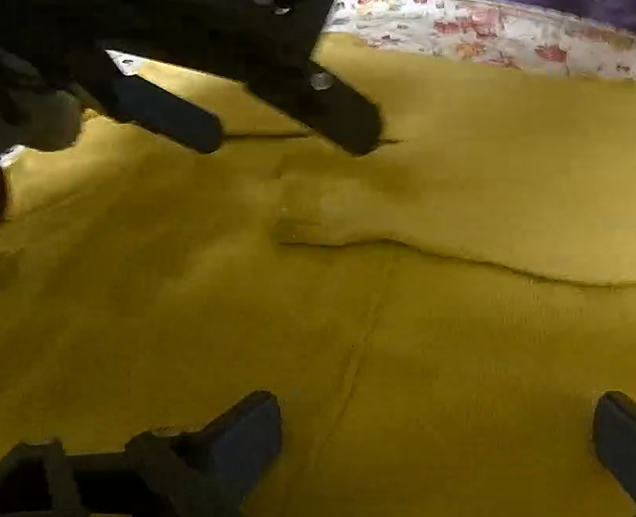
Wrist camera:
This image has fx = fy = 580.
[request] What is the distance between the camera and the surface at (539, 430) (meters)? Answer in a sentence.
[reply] The surface at (539, 430) is at a depth of 0.140 meters.
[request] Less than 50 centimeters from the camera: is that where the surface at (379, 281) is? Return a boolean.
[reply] True
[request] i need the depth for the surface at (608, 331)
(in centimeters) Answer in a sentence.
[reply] Looking through the camera, the surface at (608, 331) is about 16.5 centimeters away.
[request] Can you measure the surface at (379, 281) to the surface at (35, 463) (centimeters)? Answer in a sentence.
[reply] In the real scene, the surface at (379, 281) and the surface at (35, 463) are separated by 12.8 centimeters, point to point.
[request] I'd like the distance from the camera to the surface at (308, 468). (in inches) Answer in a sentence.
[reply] The depth of the surface at (308, 468) is 5.4 inches.
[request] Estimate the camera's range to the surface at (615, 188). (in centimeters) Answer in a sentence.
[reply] The depth of the surface at (615, 188) is 22.5 centimeters.
